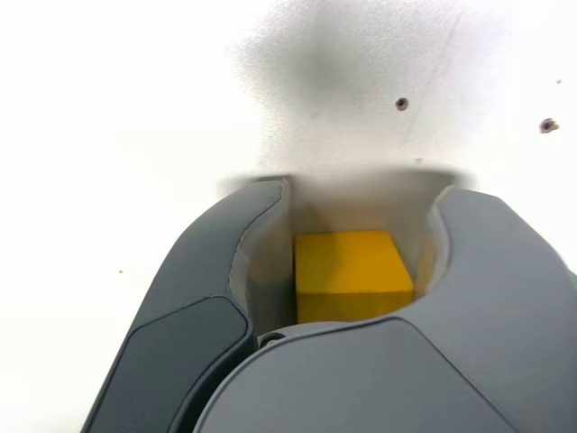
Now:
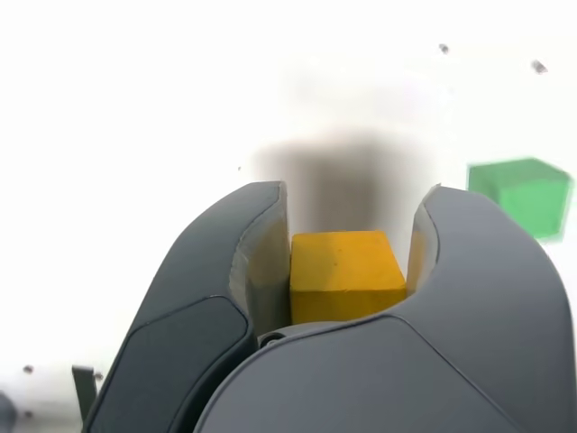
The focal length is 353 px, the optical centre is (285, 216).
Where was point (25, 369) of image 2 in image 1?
out of view
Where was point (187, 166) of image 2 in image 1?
[47, 291]
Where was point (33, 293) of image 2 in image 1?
out of view
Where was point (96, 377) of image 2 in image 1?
out of view
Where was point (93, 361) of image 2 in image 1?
out of view
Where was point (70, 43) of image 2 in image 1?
out of view
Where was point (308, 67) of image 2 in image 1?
[202, 153]
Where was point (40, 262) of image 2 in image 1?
out of view
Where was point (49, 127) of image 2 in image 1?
out of view
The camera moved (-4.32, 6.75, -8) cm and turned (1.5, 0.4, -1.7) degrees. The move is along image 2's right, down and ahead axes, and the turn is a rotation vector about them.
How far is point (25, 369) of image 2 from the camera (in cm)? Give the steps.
In image 1: out of view, so can't triangulate
Depth by eye ≈ 32.2 cm
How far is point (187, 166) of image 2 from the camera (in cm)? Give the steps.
In image 1: (47, 291)
Lens distortion: small
Without the rotation = (47, 291) rotated by (-1.5, -0.4, 1.7) degrees = (40, 294)
Shift in x = 40 - 187 = -147 px
Pixels from centre = 40 - 285 = -245 px
Depth = (focal length * move right - pixels from centre * move ahead) / shift = (353 * (-4.32) - (-245) * (-8)) / (-147) = (-1524.96 - 1960) / (-147) = -3484.96 / (-147) = 23.7 cm
